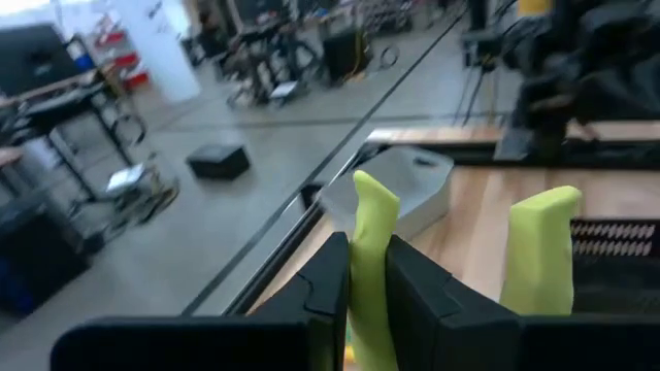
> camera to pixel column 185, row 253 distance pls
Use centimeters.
About 217.0 cm
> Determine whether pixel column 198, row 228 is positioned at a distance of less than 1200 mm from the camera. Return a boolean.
False
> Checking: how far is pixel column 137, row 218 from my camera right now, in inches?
About 105.1 in
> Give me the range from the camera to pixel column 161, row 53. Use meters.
About 4.870 m
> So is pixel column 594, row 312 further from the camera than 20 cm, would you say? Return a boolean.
True
